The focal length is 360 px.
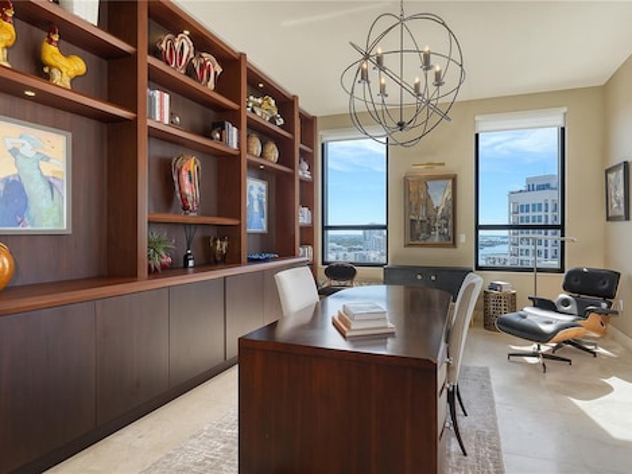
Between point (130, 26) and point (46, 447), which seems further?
point (130, 26)

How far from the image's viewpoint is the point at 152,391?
2.51 m

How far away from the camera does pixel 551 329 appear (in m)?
2.86

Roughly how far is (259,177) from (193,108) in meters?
1.24

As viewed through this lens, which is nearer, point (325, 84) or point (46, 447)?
point (46, 447)

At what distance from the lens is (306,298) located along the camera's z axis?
7.83 ft

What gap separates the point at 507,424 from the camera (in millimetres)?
2095

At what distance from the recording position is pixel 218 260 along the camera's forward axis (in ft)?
12.4

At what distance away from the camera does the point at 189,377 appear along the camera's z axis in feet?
9.27

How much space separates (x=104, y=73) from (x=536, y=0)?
3.28 meters

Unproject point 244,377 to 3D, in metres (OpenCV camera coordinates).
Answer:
(-0.29, 0.58, 1.52)

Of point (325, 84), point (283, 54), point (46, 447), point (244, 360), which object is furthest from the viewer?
point (325, 84)

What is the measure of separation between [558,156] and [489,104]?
1.13m

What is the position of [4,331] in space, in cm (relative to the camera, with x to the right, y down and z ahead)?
(-139, 43, 178)

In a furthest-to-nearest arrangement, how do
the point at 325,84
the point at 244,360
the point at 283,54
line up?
the point at 325,84 → the point at 283,54 → the point at 244,360

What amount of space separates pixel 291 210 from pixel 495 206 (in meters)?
2.79

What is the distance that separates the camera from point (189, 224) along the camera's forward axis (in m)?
3.56

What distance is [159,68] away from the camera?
2840 millimetres

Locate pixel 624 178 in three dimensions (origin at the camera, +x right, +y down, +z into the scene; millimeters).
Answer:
(3169, -601, 3308)

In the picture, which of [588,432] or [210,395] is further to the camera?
[210,395]

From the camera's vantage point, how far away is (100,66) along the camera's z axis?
2.76 meters

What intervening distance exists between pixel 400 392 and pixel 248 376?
634mm

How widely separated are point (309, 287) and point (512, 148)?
12.4 feet
